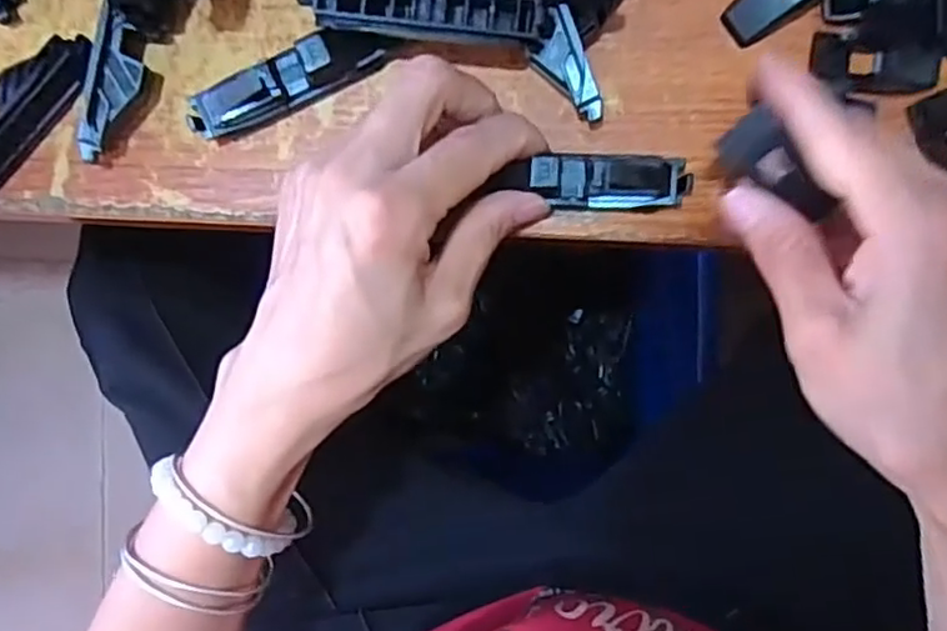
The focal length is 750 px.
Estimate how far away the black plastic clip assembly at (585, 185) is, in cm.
26.6
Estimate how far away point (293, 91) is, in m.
0.258
